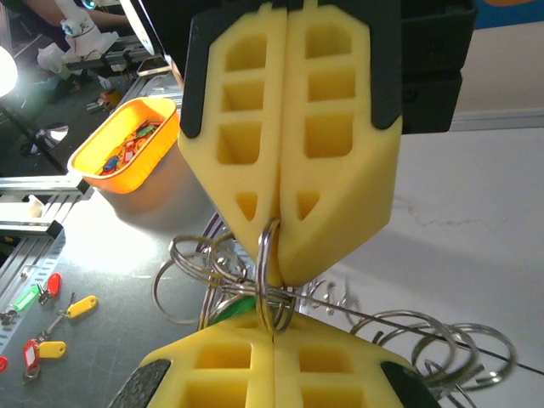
The true width of the orange tub near (89, 157) is 0.24 m.
The depth at the green tag near (244, 305) is 0.09 m.
Between the yellow tag near (82, 306) and the orange tub near (89, 157), the one that comes first in depth is the yellow tag.
